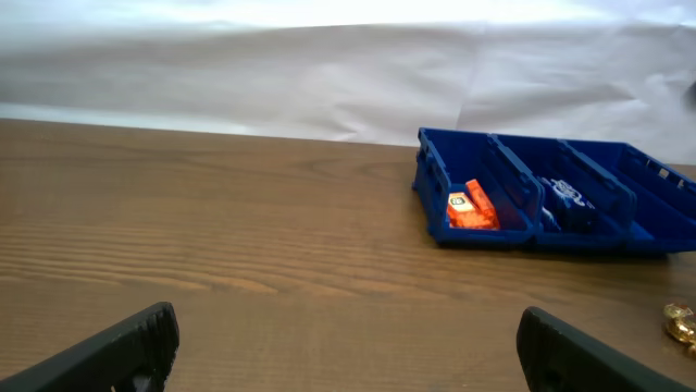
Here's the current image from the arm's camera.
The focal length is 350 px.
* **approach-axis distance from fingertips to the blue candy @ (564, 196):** 316 millimetres
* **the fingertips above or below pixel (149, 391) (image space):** above
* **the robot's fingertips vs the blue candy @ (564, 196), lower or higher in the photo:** lower
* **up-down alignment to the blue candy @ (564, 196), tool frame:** 110 millimetres down
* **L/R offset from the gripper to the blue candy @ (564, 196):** 245 millimetres to the right
